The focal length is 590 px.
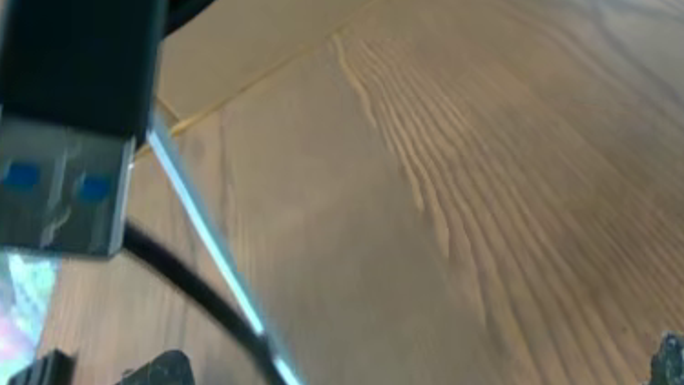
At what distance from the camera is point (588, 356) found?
333mm

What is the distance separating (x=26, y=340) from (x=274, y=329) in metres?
0.82

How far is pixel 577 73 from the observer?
51.2 cm

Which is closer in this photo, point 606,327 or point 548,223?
point 606,327

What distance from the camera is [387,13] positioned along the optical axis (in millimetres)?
815

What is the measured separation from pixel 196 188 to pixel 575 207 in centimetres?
47.0

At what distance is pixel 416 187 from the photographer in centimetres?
52.4

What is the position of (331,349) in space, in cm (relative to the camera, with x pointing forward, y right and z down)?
(44.8, -0.7, 11.8)

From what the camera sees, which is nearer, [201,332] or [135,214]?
[201,332]

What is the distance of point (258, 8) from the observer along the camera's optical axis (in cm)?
84.9

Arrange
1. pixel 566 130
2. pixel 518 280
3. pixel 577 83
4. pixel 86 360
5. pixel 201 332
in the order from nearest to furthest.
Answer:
pixel 518 280, pixel 566 130, pixel 577 83, pixel 201 332, pixel 86 360

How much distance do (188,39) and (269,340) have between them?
1.700ft

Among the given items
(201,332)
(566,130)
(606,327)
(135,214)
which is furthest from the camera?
(135,214)

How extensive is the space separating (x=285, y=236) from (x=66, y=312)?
11.97 inches

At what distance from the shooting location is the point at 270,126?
764mm

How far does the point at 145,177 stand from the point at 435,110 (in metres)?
0.46

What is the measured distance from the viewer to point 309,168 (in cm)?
64.2

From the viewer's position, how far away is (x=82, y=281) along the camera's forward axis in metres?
0.74

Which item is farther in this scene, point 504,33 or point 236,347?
point 504,33

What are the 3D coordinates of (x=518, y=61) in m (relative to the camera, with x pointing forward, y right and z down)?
(0.573, 0.177, -0.131)

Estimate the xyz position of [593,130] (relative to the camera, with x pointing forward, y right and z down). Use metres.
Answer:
(0.453, 0.201, -0.050)

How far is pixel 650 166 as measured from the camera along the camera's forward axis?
39.9cm

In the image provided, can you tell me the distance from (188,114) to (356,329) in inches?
22.11
